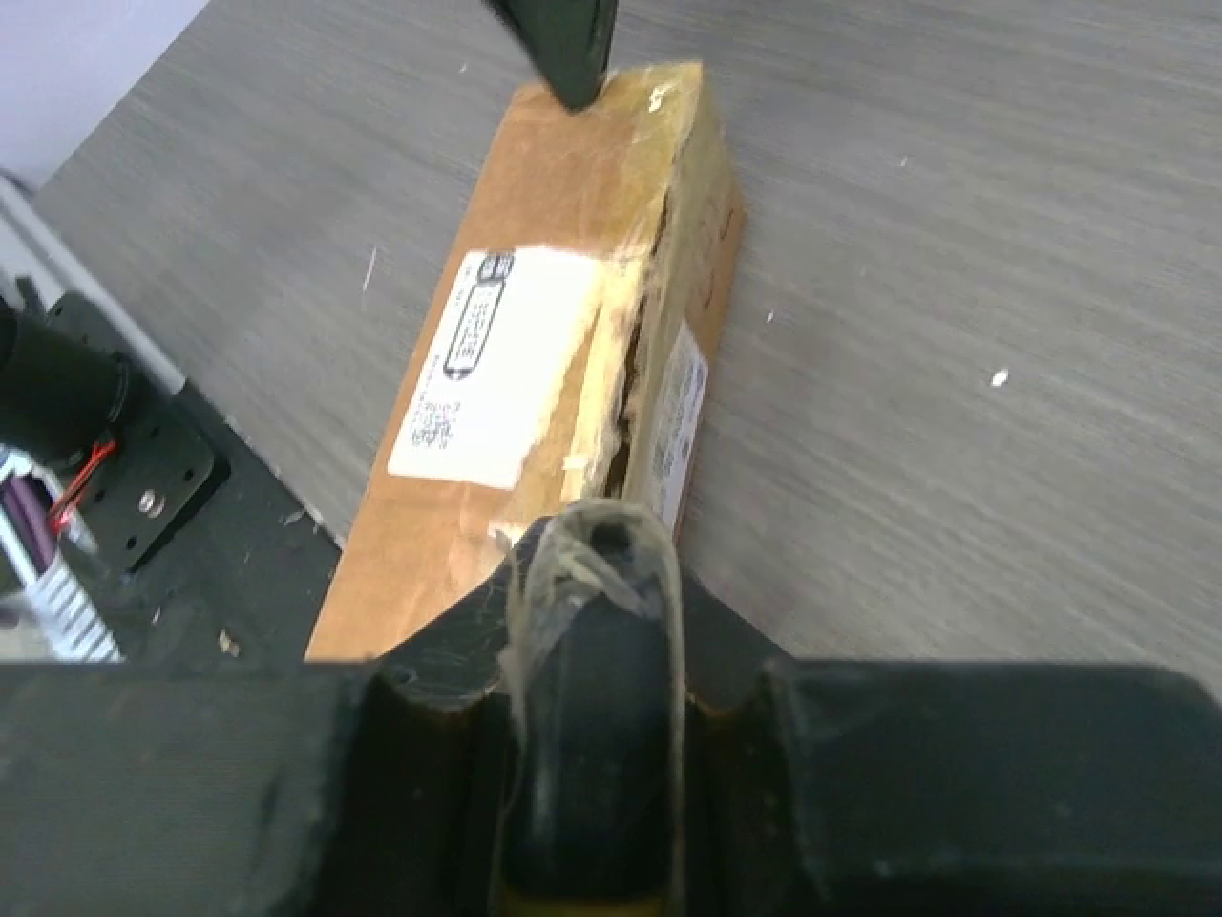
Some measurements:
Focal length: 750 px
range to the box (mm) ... 206
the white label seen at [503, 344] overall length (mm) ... 76
